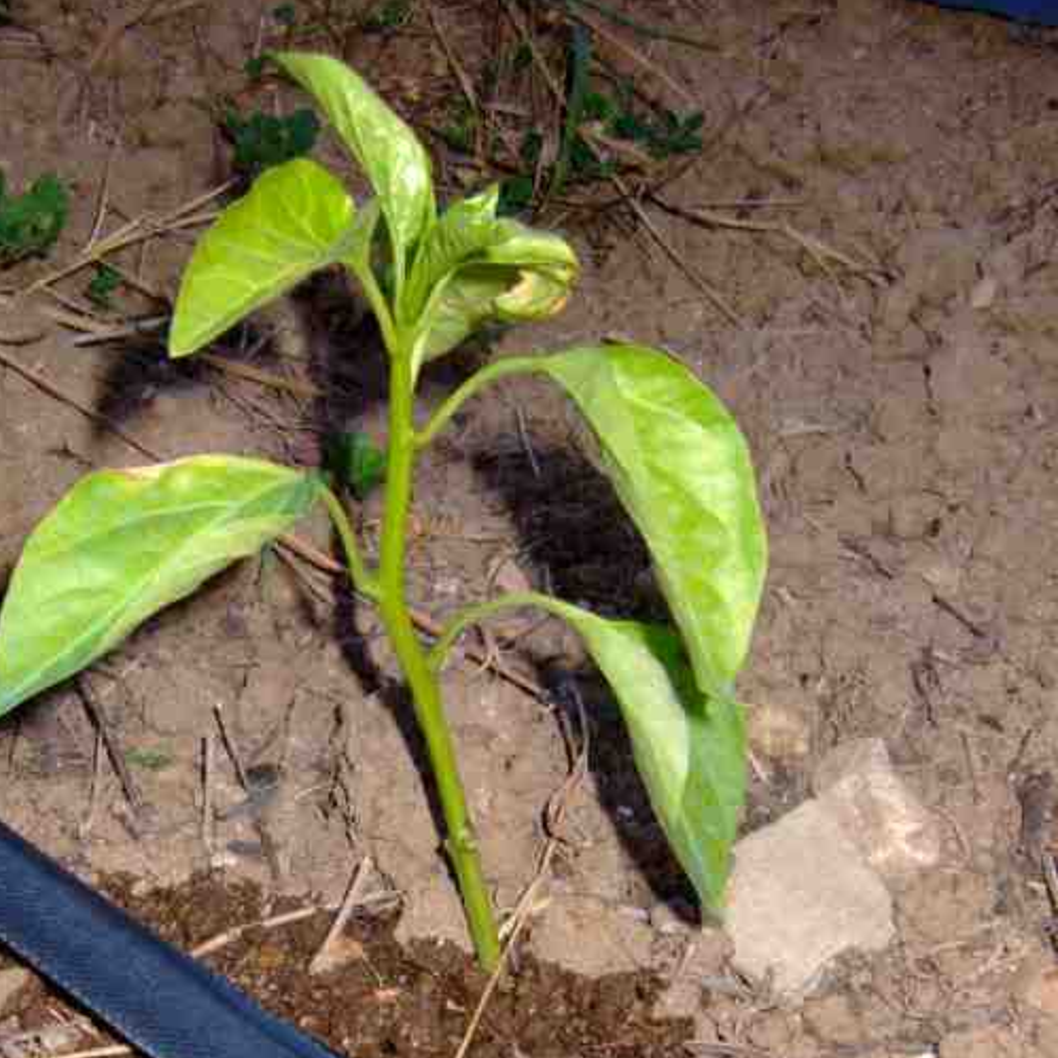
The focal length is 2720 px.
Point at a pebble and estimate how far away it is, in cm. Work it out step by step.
Pixel: (878, 808)
Edge pixels: (834, 749), (923, 868)
Apparent size = √((923 − 834)² + (868 − 749)²) = 149 px
Actual size ≈ 3.1 cm
Depth = focal length × actual size / apparent size = 2720 × 3.1 / 149 = 56.6 cm
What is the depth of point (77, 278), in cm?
67.0
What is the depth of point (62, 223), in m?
0.667
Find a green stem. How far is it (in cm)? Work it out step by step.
Pixel: (420, 666)
Edge pixels: (401, 329), (484, 965)
Apparent size = √((484 − 401)² + (965 − 329)²) = 641 px
Actual size ≈ 11.8 cm
Depth = focal length × actual size / apparent size = 2720 × 11.8 / 641 = 50.1 cm
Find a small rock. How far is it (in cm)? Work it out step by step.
Pixel: (804, 900)
Edge pixels: (777, 991), (830, 810)
Apparent size = √((830 − 777)² + (991 − 810)²) = 189 px
Actual size ≈ 3.8 cm
Depth = focal length × actual size / apparent size = 2720 × 3.8 / 189 = 54.7 cm
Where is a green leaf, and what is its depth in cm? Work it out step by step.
Pixel: (677, 492)
Edge pixels: (613, 344), (732, 688)
Apparent size = √((732 − 613)² + (688 − 344)²) = 364 px
Actual size ≈ 5.8 cm
Depth = focal length × actual size / apparent size = 2720 × 5.8 / 364 = 43.3 cm
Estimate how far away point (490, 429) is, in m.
0.636
